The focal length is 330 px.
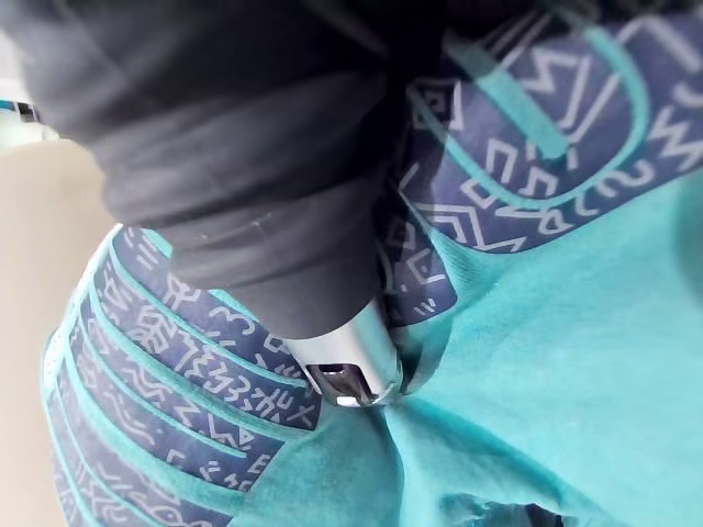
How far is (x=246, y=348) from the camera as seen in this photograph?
7.8 centimetres

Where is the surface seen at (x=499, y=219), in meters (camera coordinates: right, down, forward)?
(0.031, -0.011, 0.064)

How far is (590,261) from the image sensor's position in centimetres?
6.6

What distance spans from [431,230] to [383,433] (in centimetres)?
6.7

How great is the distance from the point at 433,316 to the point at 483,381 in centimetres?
2.4

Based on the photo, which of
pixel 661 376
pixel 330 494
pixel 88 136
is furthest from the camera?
pixel 330 494

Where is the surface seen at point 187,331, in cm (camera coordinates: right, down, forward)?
(-3.6, 1.3, 7.7)

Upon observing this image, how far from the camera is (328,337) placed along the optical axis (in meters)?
0.073

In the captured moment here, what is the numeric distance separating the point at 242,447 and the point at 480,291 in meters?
0.072

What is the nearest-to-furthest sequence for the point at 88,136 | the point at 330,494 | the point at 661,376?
the point at 88,136, the point at 661,376, the point at 330,494

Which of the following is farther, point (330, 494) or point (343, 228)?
point (330, 494)

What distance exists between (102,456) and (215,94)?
94 mm

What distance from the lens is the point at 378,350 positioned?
0.079 metres

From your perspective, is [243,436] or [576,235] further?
[243,436]

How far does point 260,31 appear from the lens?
0.142 feet

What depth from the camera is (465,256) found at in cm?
6.8

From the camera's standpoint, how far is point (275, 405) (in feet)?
0.279

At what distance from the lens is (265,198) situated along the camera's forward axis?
5.7 centimetres

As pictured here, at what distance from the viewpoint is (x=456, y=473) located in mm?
95

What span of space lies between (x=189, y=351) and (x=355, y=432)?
0.052 m

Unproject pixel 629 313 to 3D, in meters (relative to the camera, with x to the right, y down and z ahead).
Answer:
(0.061, 0.008, 0.069)
